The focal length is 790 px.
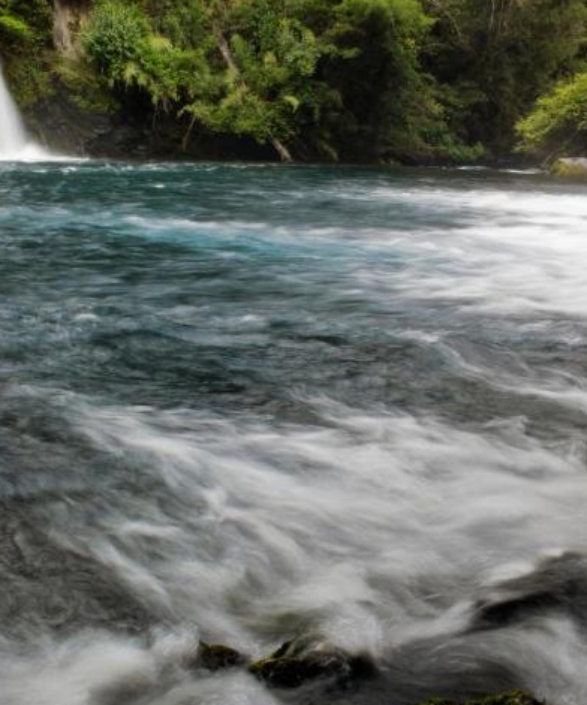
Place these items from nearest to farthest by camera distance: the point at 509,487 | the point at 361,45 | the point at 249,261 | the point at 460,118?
the point at 509,487 → the point at 249,261 → the point at 361,45 → the point at 460,118

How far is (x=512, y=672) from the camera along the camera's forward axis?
230 cm

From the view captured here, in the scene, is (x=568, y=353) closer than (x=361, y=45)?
Yes

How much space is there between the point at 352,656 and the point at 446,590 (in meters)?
0.52

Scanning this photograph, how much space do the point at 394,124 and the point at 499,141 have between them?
188 inches

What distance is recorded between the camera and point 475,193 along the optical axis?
16775 millimetres

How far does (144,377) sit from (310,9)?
68.3 ft

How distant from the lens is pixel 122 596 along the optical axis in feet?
8.66

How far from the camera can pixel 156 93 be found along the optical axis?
2035 centimetres

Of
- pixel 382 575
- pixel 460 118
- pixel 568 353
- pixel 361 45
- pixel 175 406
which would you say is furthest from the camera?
pixel 460 118

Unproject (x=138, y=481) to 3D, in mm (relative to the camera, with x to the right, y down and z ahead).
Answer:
(-664, 552, 3375)

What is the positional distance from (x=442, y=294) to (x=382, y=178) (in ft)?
42.2

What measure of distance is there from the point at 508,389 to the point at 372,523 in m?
1.76

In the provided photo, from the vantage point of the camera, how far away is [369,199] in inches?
576

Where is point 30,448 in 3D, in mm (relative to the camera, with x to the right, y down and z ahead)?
(-1201, 438, 3578)

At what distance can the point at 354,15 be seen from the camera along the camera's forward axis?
21.5 meters

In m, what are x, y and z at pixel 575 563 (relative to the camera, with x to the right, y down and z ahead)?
(1.00, 0.75, 2.85)

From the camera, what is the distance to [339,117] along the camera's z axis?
22.5 meters

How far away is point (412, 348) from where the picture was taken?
17.6 feet

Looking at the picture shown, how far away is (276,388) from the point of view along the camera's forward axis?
4.54m

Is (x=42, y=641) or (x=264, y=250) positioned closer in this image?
(x=42, y=641)

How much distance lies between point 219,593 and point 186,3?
2338 cm

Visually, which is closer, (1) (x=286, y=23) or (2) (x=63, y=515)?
(2) (x=63, y=515)
